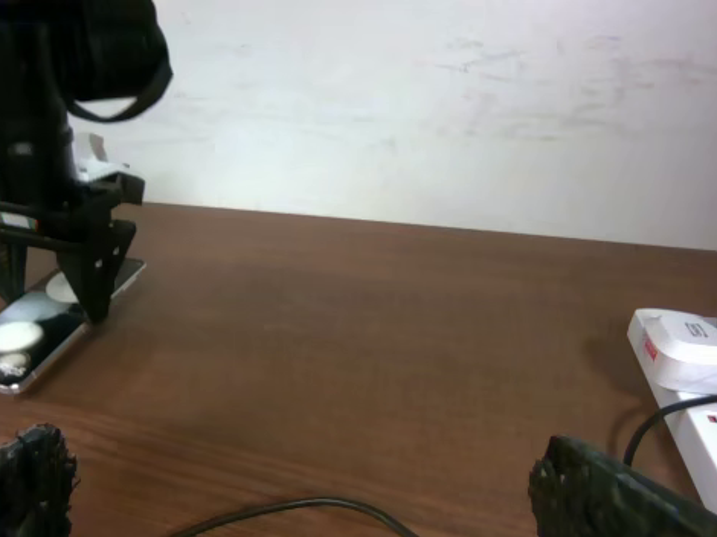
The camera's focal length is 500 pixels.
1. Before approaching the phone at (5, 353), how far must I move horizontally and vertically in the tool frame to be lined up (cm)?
It's 22.0 centimeters left and 12.9 centimeters down in the gripper's frame.
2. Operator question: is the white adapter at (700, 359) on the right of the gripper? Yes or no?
Yes
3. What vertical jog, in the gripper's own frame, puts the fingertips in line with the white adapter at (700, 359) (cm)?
Shift 10.2 centimeters down.
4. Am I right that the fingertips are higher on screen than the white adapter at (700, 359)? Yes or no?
No.
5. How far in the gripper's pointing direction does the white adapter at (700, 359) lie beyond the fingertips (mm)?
About 182 millimeters along the axis.
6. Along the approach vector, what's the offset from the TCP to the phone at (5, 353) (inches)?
8.9 inches along the approach axis.
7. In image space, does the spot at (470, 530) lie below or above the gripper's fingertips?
The spot at (470, 530) appears below the gripper's fingertips in the frame.
